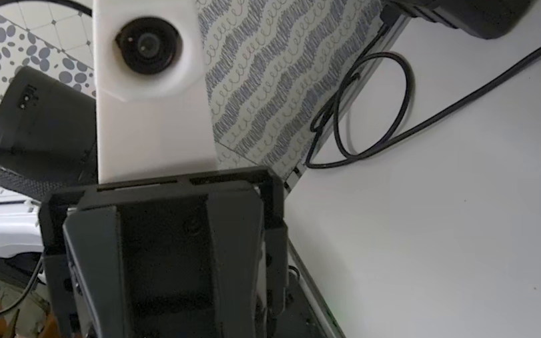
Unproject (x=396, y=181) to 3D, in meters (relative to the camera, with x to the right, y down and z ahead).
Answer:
(0.139, 0.015, 0.574)

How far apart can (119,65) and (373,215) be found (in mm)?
473

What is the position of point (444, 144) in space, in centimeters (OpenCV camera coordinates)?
(18.0, -2.4, 54.3)

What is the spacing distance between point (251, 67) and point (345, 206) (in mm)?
265

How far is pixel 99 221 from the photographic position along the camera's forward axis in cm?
13.8

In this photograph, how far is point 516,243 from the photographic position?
437 millimetres

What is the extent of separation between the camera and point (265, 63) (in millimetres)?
744

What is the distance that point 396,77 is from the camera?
0.66 meters

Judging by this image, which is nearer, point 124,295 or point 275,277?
point 124,295

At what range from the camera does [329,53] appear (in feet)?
2.54

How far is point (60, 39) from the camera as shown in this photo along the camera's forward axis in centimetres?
62.4

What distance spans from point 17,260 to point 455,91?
0.52m

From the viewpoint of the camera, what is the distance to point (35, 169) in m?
0.22

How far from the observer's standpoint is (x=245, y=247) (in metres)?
0.14

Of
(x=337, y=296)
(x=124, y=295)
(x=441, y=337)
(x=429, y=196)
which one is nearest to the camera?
(x=124, y=295)

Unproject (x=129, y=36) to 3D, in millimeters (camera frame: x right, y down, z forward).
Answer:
(-46, -40, 139)

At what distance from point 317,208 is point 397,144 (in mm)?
137

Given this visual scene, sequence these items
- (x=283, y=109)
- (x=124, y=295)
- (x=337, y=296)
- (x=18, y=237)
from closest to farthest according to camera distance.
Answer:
(x=124, y=295)
(x=18, y=237)
(x=337, y=296)
(x=283, y=109)

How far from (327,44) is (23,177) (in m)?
0.61

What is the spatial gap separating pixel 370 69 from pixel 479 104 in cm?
20.3

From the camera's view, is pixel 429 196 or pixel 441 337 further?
pixel 429 196

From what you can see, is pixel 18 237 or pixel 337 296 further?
pixel 337 296

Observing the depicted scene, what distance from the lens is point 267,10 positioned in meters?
0.71
